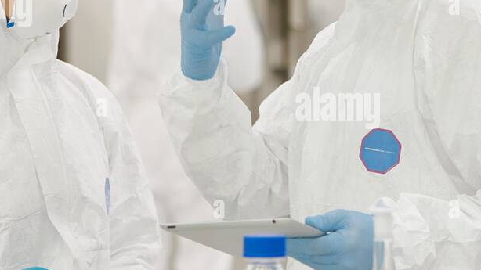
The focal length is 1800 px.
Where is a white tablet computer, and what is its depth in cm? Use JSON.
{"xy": [239, 230], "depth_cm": 207.3}
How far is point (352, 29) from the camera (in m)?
2.446
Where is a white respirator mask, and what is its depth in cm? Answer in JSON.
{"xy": [41, 4], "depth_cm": 245.4}
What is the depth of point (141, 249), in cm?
250.4
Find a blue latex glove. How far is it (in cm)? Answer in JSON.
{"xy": [204, 19], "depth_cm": 236.4}
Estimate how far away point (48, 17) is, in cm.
246.3
